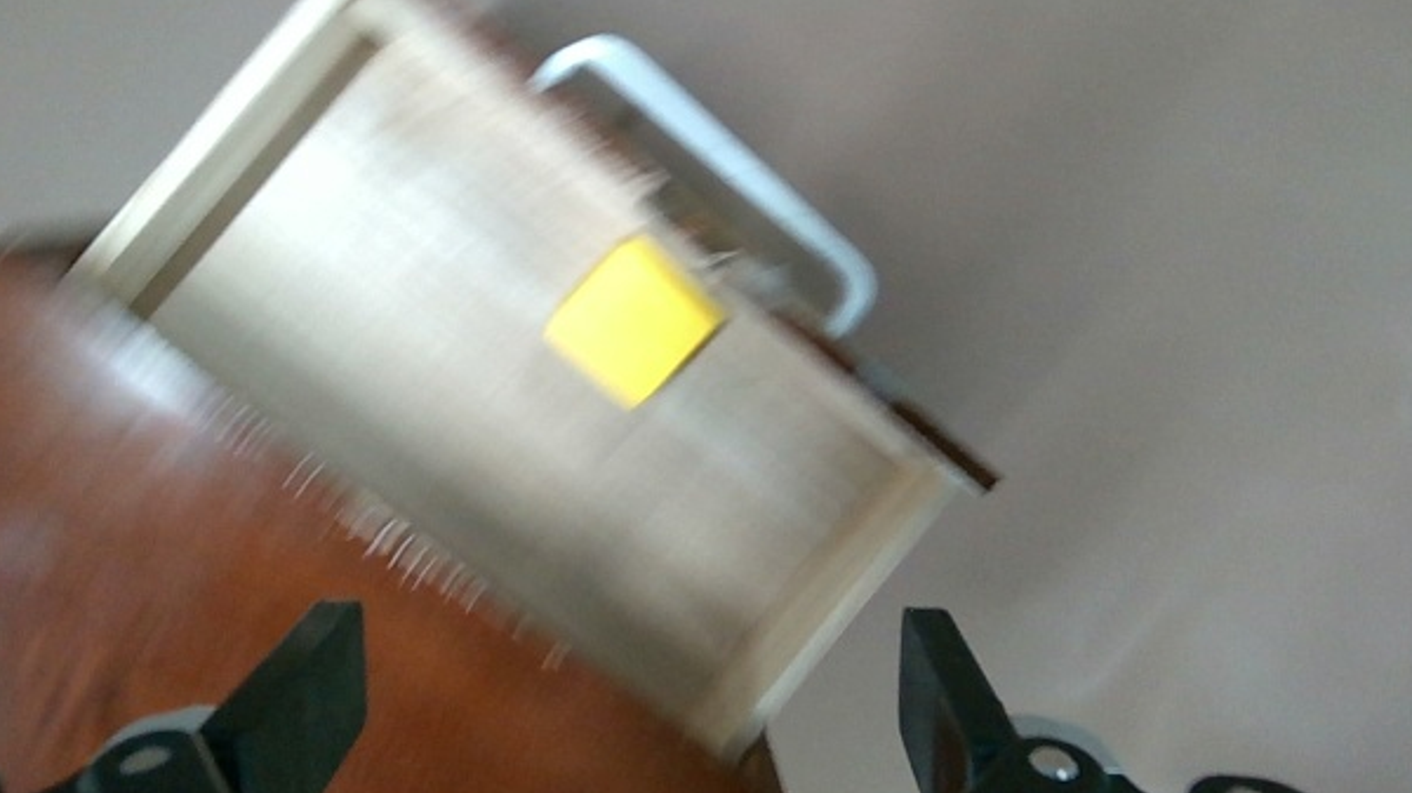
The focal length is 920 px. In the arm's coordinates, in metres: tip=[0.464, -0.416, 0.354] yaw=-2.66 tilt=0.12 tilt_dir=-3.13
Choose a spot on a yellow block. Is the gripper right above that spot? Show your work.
Yellow block: pixel (629, 325)
Spot straight below the gripper: (611, 358)
Error right in the image ~ 0.007 m
Error up in the image ~ 0.014 m
Image right, in the arm's axes = (cos(yaw), sin(yaw)) = (cos(-2.66), sin(-2.66)) = (-0.886, -0.463)
Image up, in the arm's axes = (-sin(yaw), cos(yaw)) = (0.463, -0.886)
Move = error right * image right + error up * image up = 0.007 * (-0.886, -0.463) + 0.014 * (0.463, -0.886) = (0.000, -0.016) m
Target = tip + move = (0.464, -0.416) + (0.000, -0.016) = (0.464, -0.432) m
Length of the move = sqrt(0.000**2 + (-0.016)**2) = 0.016 m
Lined up (within 0.02 m)? 0.016 < 0.02, so yes
